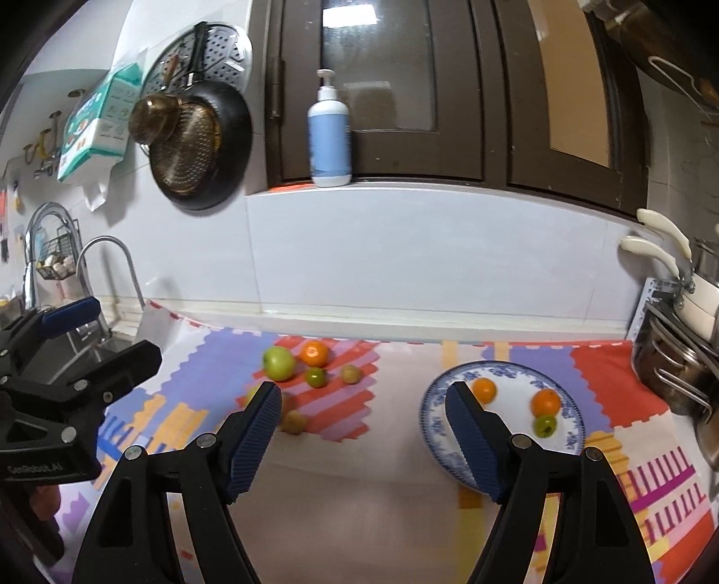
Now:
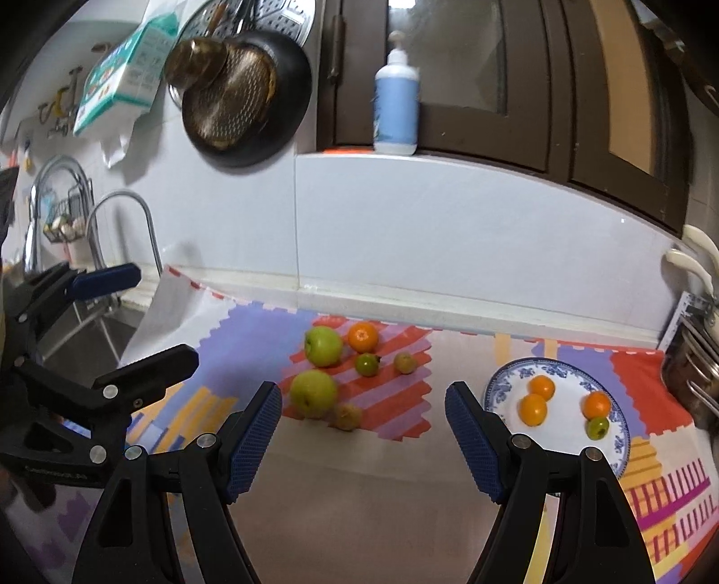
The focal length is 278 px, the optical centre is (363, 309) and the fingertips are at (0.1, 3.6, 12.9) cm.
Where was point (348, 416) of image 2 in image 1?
[292, 421]
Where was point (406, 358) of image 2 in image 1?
[350, 369]
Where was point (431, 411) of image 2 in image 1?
[371, 416]
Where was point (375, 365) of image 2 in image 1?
[322, 377]
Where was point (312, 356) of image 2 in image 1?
[269, 372]
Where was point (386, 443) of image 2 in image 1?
[327, 444]
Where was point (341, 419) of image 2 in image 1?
[288, 423]
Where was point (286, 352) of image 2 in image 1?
[249, 370]
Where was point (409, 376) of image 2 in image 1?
[354, 386]
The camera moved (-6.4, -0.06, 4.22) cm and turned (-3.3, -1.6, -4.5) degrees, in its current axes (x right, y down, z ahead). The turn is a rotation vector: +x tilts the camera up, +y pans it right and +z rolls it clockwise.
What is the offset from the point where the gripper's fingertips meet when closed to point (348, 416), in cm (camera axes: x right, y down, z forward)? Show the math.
In image 1: (292, 421)
Lens distortion: too large to triangulate
Depth by eye ≈ 25.0 cm
Right of the camera ≈ -1.5 cm
Down from the camera ≈ 10.2 cm
From the fingertips = (right, down, depth) − fingertips = (-1.5, 10.2, 25.0) − (0.1, 3.6, 12.9) = (-1.6, 6.6, 12.1) cm
Between the fingers? no
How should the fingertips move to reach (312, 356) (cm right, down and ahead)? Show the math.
In image 1: (269, 372)
Lens distortion: too large to triangulate
Depth by eye ≈ 32.2 cm
Right of the camera = (x − centre x) × depth / focal length = (312 − 363) × 32.2 / 278 = -5.9 cm
Down from the camera = (y − centre y) × depth / focal length = (356 − 309) × 32.2 / 278 = 5.4 cm
From the fingertips = (right, down, depth) − fingertips = (-5.9, 5.4, 32.2) − (0.1, 3.6, 12.9) = (-6.0, 1.8, 19.3) cm
Between the fingers? no
